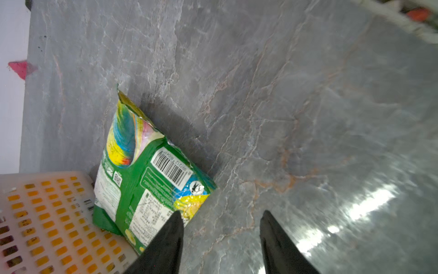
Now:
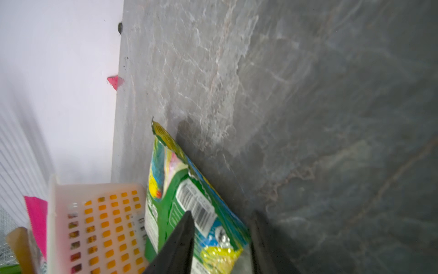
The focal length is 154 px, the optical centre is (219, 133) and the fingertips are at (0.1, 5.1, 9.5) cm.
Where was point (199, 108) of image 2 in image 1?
[146, 67]
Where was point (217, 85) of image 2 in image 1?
[160, 45]
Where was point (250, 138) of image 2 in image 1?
[189, 77]
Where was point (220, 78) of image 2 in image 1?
[162, 39]
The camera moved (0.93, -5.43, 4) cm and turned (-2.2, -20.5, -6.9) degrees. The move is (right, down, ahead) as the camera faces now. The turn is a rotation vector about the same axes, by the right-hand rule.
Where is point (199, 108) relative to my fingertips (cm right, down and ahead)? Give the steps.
Match in image 1: (146, 67)
Lens distortion: small, but non-square pixels can throw off triangulation
Estimated depth ≈ 12.9 cm
Right of the camera = (x − centre x) × depth / focal length = (199 − 219) × 12.9 / 154 = -1.7 cm
Down from the camera = (y − centre y) × depth / focal length = (108 − 133) × 12.9 / 154 = -2.1 cm
From the fingertips = (right, down, depth) − fingertips = (-1.7, -2.1, 12.9) − (0.1, 5.1, 9.5) = (-1.8, -7.2, 3.4) cm
Between the fingers? no
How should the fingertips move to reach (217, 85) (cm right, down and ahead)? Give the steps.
Match in image 1: (160, 45)
Lens distortion: small, but non-square pixels can throw off triangulation
Estimated depth ≈ 11.1 cm
Right of the camera ≈ -0.2 cm
Down from the camera ≈ -3.3 cm
From the fingertips = (right, down, depth) − fingertips = (-0.2, -3.3, 11.1) − (0.1, 5.1, 9.5) = (-0.3, -8.4, 1.6) cm
Between the fingers? no
